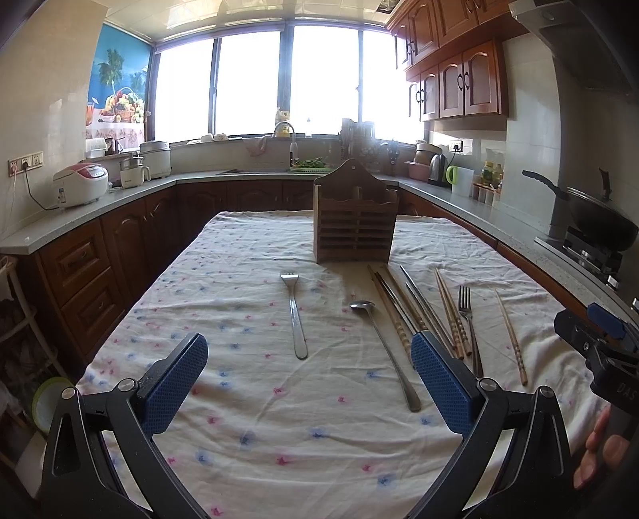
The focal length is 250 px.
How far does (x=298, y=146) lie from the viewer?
177.8 cm

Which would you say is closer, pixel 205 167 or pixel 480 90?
pixel 480 90

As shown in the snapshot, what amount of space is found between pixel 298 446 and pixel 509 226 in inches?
33.77

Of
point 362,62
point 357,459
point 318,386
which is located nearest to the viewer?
point 357,459

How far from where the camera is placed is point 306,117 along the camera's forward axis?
5.825ft

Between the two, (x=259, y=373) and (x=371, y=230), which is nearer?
(x=259, y=373)

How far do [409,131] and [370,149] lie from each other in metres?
0.633

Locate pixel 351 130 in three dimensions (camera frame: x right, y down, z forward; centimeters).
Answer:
(32.1, -95.9, 160.1)

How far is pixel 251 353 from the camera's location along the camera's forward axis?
242 millimetres

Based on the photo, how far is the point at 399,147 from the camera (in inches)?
66.88

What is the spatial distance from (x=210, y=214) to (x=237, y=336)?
138.3cm

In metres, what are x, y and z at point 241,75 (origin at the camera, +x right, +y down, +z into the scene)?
(-0.589, -1.683, 1.694)

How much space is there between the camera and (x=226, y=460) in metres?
0.133

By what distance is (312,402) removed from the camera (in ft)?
0.628

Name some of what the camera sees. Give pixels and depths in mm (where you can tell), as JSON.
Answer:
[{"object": "wooden utensil holder", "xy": [354, 226], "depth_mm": 420}, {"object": "white flowered cloth", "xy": [248, 399], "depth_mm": 189}, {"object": "spoon", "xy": [383, 351], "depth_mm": 249}, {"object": "fork", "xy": [294, 311], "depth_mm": 310}, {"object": "single wooden chopstick", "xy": [512, 337], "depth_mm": 241}, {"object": "rice cooker", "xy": [82, 184]}]

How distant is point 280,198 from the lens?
144.9cm

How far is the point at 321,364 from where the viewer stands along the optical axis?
0.767 feet

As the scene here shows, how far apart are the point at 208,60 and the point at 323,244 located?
2.371 meters
